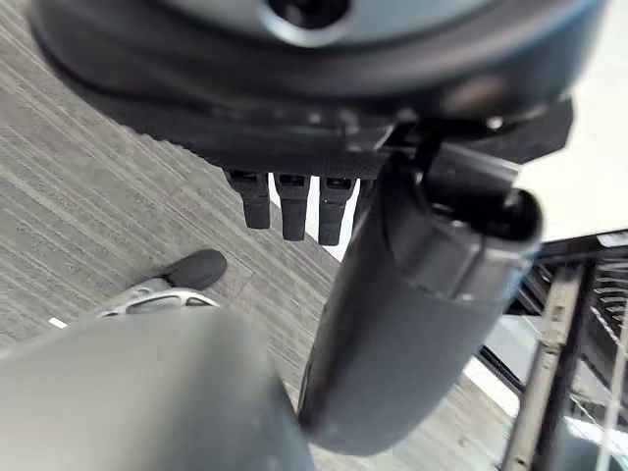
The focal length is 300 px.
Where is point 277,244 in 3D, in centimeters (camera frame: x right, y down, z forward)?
(-10.8, -0.2, 64.5)

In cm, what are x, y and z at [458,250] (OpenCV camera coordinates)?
(2.0, 0.1, 4.5)

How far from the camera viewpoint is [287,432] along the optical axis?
0.276ft

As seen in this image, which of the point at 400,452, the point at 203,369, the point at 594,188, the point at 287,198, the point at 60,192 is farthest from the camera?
the point at 400,452

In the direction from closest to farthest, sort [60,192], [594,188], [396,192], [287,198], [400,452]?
[396,192] < [287,198] < [594,188] < [60,192] < [400,452]

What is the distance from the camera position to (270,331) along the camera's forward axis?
615 mm

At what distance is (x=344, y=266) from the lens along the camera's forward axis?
62 mm

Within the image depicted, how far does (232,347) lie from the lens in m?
0.10

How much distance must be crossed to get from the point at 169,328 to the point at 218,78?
0.07 metres

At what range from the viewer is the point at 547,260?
1.243ft

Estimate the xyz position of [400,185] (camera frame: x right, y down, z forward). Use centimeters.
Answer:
(1.2, -1.0, 4.9)

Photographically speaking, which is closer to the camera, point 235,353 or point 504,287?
point 504,287

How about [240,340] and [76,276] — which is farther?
[76,276]

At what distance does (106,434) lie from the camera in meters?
0.06

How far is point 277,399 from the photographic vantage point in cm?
9.3

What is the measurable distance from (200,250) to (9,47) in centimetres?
45.7

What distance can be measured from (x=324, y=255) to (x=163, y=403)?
62.1 cm

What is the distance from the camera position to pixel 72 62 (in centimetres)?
4.4

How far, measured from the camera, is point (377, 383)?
6.3 centimetres

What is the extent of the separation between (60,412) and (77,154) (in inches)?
23.87

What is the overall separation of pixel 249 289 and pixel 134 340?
0.54m

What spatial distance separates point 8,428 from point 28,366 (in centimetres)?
2.0
